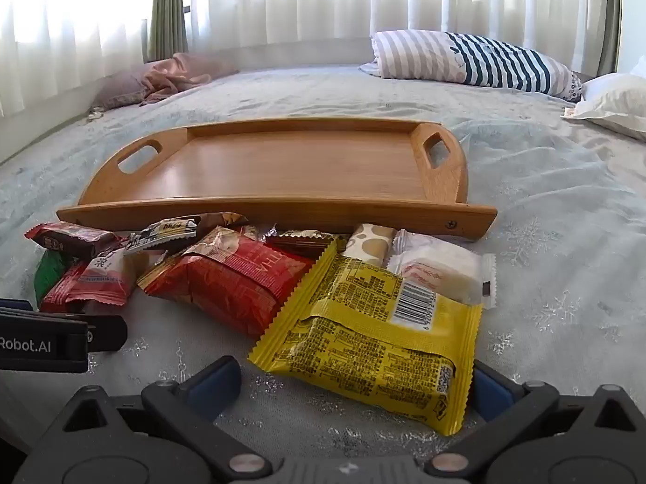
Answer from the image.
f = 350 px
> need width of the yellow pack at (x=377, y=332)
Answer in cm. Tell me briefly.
Edge to edge, the yellow pack at (x=377, y=332) spans 8.4 cm.
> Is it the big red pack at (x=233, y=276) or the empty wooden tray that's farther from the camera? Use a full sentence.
For the big red pack at (x=233, y=276) versus the empty wooden tray, the deeper object is the empty wooden tray.
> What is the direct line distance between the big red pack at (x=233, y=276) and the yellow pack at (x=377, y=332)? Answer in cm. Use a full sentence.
The estimated distance from the yellow pack at (x=377, y=332) to the big red pack at (x=233, y=276) is 6.9 cm.
